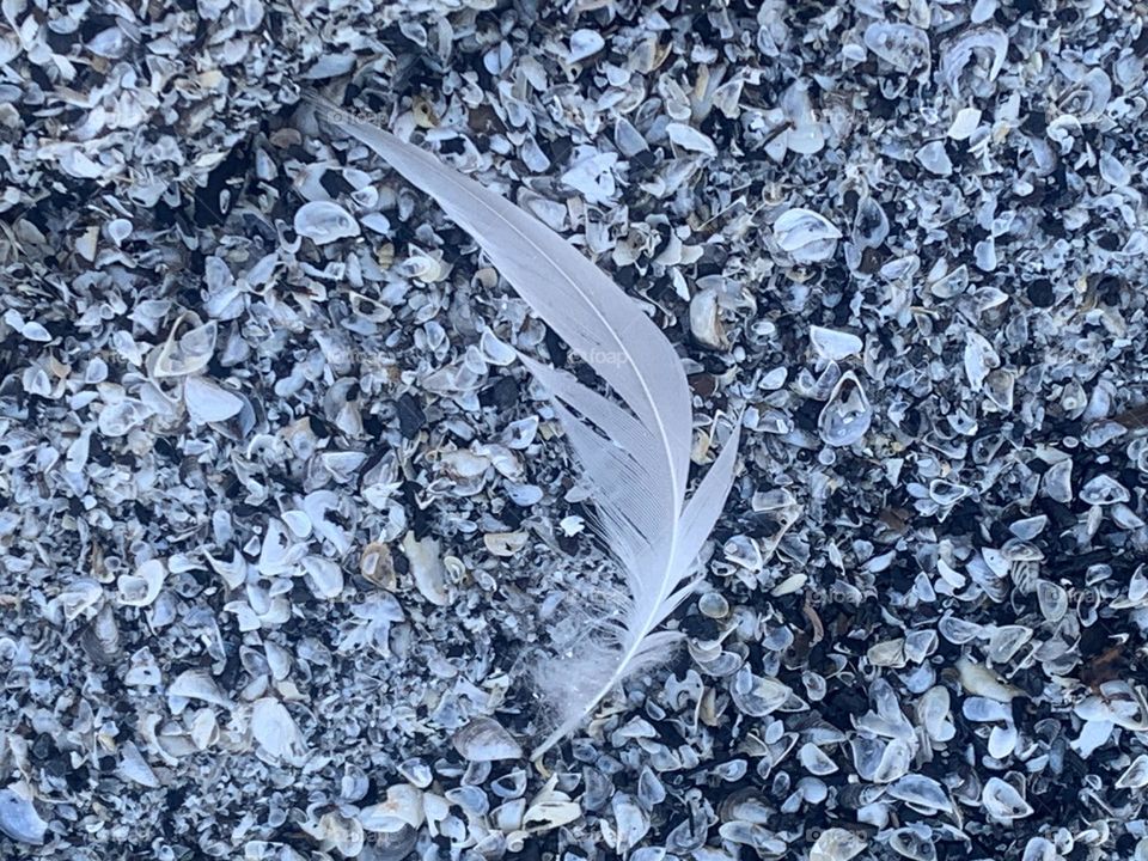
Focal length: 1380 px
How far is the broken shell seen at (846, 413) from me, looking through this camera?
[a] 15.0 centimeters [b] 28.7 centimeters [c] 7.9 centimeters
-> [b]
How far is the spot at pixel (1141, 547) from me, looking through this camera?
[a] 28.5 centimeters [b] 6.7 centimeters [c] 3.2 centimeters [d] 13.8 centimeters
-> [a]
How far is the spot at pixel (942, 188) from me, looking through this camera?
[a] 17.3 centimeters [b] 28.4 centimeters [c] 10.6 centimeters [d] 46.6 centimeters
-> [b]
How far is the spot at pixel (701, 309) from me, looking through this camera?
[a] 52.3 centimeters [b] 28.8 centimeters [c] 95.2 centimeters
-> [b]
